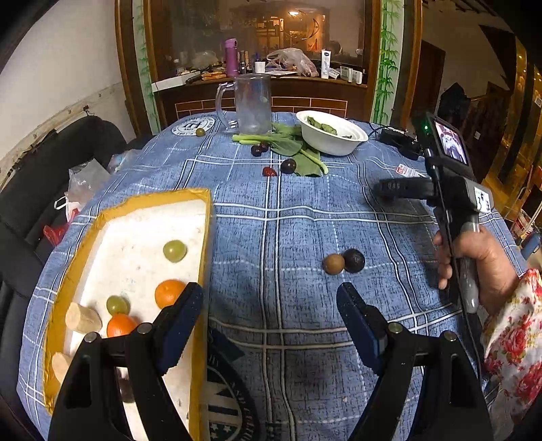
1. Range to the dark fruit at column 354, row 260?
Roughly 20.0 cm.
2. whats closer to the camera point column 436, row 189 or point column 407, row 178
Point column 436, row 189.
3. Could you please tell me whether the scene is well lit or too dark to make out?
It is well lit.
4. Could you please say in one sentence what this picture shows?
It shows a table with a blue patterned cloth, a tray of small round fruit-like items, a pitcher and a bowl, seen from behind dark gripper fingers.
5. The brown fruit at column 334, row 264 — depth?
Roughly 20.0 cm.
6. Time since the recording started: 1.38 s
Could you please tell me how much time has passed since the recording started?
1.38 s
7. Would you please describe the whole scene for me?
A table covered with a blue patterned cloth holds a cream tray of small round items, with more small round items lying on the cloth. Towards the back are a clear pitcher, a white bowl and some green stalks, while a hand on the right holds a black device with a screen. Dark gripper fingers reach in from the bottom edge.
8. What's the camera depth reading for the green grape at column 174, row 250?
Roughly 20.8 cm.
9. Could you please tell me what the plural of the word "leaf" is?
The plural of "leaf" is "leaves".
